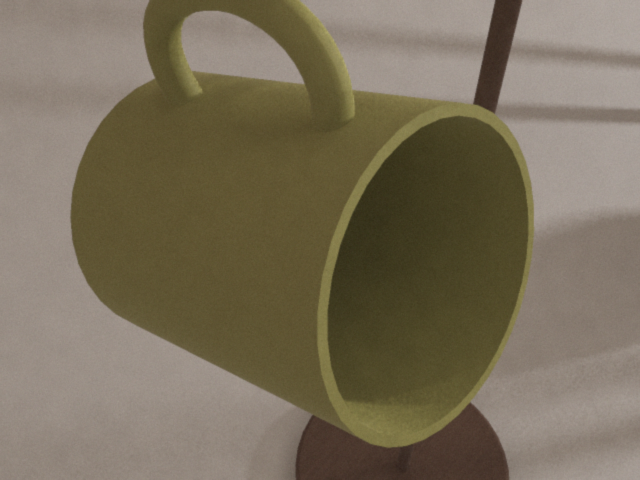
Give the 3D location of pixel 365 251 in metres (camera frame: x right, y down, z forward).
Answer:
(0.015, 0.004, 0.267)

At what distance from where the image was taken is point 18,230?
29.42 inches

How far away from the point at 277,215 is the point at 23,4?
900 millimetres

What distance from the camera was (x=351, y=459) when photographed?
1.960 ft

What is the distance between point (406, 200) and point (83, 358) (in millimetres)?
478

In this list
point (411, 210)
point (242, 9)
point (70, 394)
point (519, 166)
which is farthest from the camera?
point (70, 394)

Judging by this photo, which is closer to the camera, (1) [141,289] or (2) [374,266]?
(1) [141,289]

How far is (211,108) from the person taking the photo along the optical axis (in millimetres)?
215

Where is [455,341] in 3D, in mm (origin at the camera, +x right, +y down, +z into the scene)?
(39, 29, 235)

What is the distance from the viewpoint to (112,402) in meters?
0.639

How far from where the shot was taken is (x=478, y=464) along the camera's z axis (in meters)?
0.597

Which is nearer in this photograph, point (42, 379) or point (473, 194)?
point (473, 194)

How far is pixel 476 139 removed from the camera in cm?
21.4

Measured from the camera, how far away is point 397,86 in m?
0.883

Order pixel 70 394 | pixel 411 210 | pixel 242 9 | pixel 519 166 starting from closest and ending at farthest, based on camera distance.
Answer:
pixel 242 9, pixel 519 166, pixel 411 210, pixel 70 394

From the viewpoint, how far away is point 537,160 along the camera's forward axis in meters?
0.815

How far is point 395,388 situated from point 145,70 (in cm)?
73.4

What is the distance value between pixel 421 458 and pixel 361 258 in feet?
1.216

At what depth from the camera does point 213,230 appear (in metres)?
0.192

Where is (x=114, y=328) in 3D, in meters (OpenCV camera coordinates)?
(-0.172, 0.074, 0.682)

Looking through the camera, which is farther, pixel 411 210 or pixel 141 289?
pixel 411 210

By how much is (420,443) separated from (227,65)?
486mm

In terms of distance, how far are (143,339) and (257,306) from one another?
0.515m
